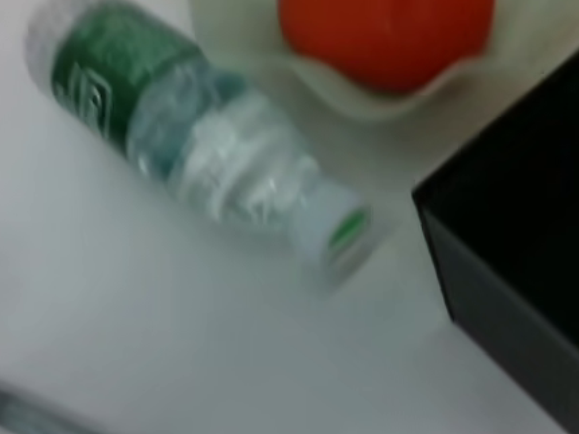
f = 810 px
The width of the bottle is 0.053 m.
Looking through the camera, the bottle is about 0.318 m away.
